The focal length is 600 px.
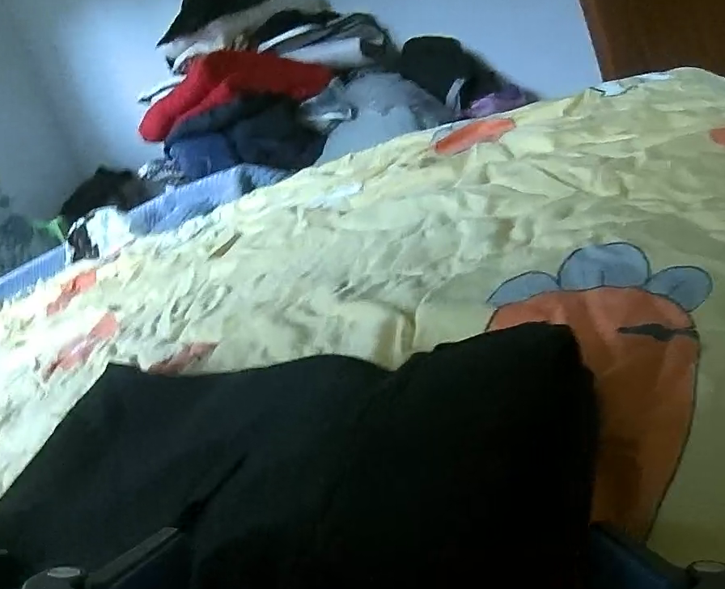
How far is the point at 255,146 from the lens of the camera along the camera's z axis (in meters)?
1.933

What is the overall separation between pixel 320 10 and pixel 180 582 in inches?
98.71

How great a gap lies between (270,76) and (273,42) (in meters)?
0.178

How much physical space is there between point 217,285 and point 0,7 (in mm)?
3321

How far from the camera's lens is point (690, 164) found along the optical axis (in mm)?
319

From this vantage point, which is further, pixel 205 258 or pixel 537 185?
pixel 205 258

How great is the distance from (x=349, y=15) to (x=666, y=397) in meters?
2.323

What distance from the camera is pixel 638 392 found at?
0.577 feet

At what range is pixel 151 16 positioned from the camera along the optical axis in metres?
2.544

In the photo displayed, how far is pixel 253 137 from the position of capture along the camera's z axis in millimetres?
1939

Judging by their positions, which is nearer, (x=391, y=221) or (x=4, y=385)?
(x=391, y=221)

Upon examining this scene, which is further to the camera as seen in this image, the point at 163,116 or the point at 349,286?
the point at 163,116

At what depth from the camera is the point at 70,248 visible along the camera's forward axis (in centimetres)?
113.9

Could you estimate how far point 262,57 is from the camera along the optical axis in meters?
1.984

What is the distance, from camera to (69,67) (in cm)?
275.9

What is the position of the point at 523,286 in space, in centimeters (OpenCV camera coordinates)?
(7.2, -0.5, 26.8)

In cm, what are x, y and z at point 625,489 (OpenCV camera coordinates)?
(7.0, 5.1, 14.5)
